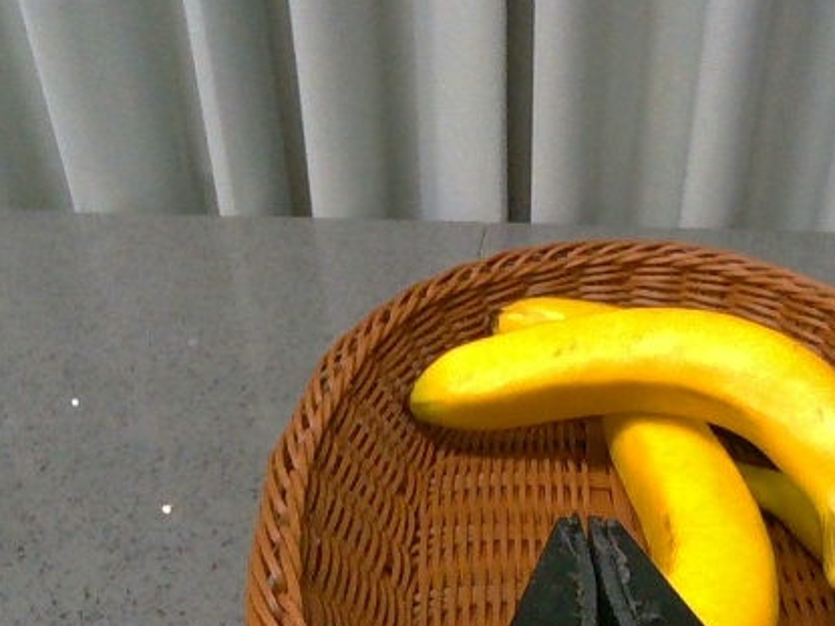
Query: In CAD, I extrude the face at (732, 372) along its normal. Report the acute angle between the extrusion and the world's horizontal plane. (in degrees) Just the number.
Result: 48
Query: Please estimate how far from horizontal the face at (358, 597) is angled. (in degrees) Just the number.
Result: 59
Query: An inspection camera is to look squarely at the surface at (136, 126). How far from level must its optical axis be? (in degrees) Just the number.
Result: 1
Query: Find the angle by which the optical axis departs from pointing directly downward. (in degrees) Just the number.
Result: 62
